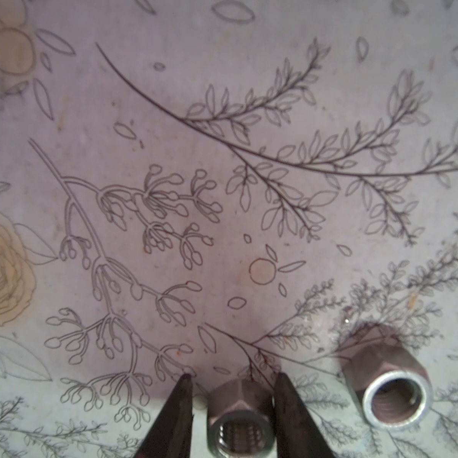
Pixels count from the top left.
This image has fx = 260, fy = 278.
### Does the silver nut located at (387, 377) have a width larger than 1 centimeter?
yes

